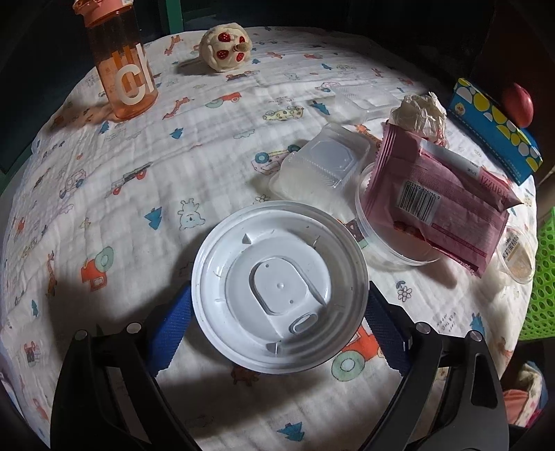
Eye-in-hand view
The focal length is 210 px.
Prompt: Let me know the depth of pixel <361, 73>. Answer in inches. A rough figure will do.
Response: 12 in

Prompt: Which is nearer in depth, pixel <389, 61> or the round white plastic lid at <278, 284>?
Response: The round white plastic lid at <278, 284>

Prompt: Order pixel <250, 357> and pixel <383, 119> by distance to the camera: which is closest?
Response: Pixel <250, 357>

Prompt: camera to pixel <310, 213> longer than camera to pixel <122, 207>? (yes/no)
Response: No

Prompt: Along the viewing direction, how far away is pixel <126, 127> in inches? A rough figure will do.
Response: 8 in

Prompt: The round white plastic lid at <278, 284> is how far from pixel <310, 213> in inches? A rough figure will do.
Response: 2 in

